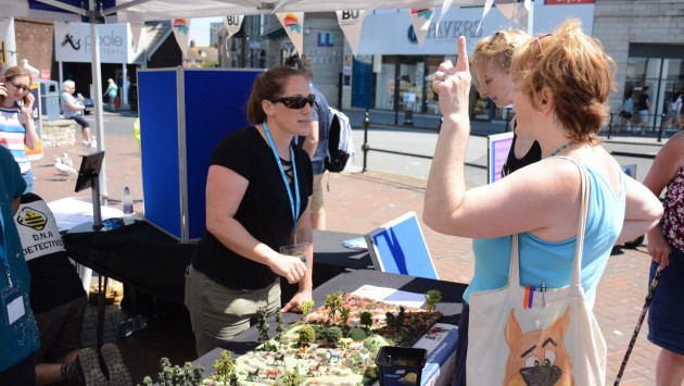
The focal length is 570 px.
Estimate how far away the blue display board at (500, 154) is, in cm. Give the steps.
Edge pixels: (498, 133), (498, 180)
True size ~ 27.3 cm
Apparent size = 180 - 133 = 47 px
Depth = focal length * true size / apparent size = 570 * 27.3 / 47 = 331.1 cm
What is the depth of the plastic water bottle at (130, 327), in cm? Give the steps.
Edge pixels: (118, 335), (147, 318)
True size ~ 25.5 cm
Apparent size = sqrt((147 - 118)**2 + (335 - 318)**2) = 34 px
Depth = focal length * true size / apparent size = 570 * 25.5 / 34 = 427.5 cm
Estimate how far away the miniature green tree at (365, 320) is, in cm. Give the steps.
Edge pixels: (365, 311), (366, 331)
True size ~ 7.9 cm
Apparent size = sqrt((366 - 365)**2 + (331 - 311)**2) = 20 px
Depth = focal length * true size / apparent size = 570 * 7.9 / 20 = 225.2 cm
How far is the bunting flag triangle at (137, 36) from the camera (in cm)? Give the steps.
Edge pixels: (133, 22), (135, 51)
True size ~ 31.6 cm
Apparent size = sqrt((135 - 133)**2 + (51 - 22)**2) = 29 px
Depth = focal length * true size / apparent size = 570 * 31.6 / 29 = 621.1 cm
